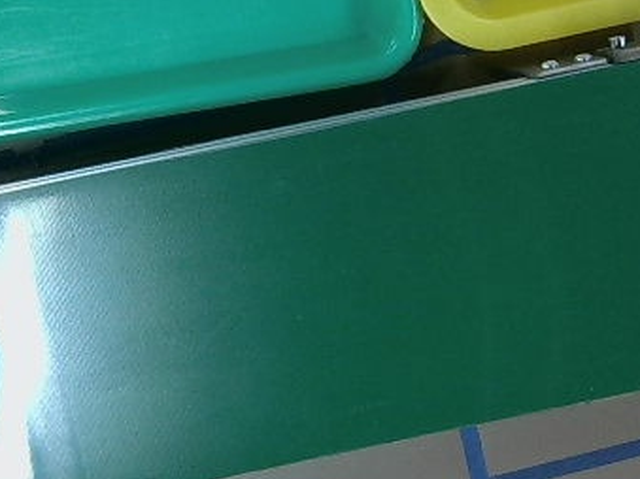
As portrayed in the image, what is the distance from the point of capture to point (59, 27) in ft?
1.385

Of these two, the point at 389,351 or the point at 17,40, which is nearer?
the point at 389,351

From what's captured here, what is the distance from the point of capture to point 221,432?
0.405 m

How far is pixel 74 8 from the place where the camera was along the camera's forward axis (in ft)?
1.377

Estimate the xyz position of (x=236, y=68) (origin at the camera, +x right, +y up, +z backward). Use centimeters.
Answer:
(-4.0, 8.2, -41.9)

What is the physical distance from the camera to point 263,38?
42.6 cm

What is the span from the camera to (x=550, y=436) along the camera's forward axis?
1.589 ft

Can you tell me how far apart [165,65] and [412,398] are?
0.651ft

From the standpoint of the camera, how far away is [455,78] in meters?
0.435

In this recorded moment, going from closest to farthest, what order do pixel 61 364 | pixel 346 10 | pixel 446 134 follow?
pixel 446 134
pixel 61 364
pixel 346 10

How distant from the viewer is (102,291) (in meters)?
0.388

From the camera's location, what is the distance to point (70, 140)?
0.436 metres

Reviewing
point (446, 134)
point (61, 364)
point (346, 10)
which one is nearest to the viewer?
point (446, 134)

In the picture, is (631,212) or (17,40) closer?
(631,212)

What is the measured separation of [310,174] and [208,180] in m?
0.044

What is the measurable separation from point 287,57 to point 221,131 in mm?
50

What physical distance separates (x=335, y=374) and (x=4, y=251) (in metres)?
0.153

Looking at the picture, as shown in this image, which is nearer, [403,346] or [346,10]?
[403,346]

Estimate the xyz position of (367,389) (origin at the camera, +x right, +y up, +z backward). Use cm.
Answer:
(2.1, -6.7, -40.0)

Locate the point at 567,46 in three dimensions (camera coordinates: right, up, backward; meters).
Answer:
(0.120, 0.094, -0.417)

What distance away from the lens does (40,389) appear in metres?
0.399

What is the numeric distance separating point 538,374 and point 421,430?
5.9 centimetres

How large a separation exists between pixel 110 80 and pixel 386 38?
135 mm
